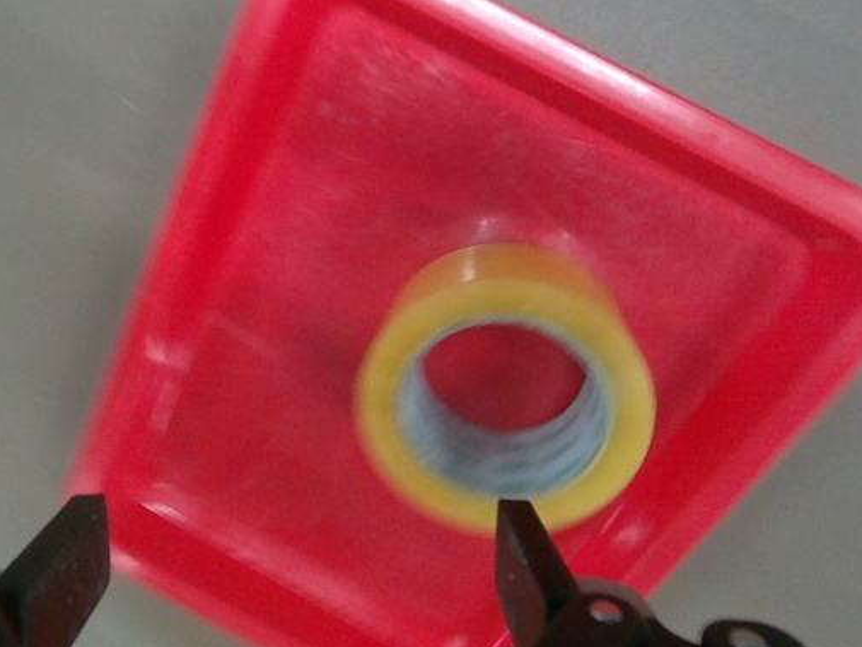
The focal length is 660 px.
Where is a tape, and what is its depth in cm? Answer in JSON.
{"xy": [398, 442], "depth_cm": 27.3}
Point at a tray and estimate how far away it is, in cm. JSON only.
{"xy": [297, 204], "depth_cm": 30.2}
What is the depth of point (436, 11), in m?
0.243
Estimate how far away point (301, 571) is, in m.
0.369
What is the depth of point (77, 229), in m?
0.332
